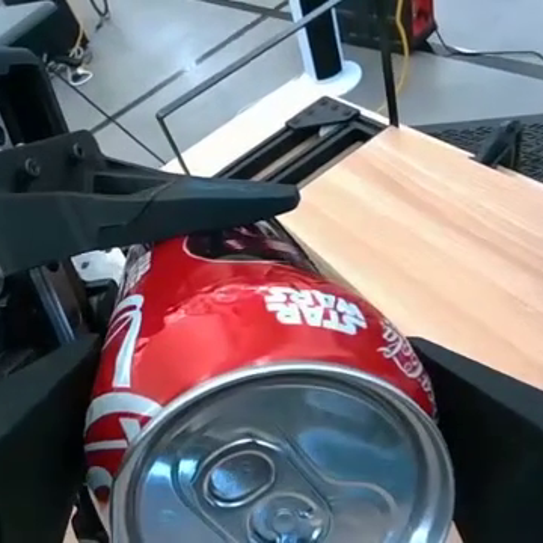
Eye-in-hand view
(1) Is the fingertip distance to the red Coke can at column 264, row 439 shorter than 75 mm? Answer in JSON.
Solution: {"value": true}
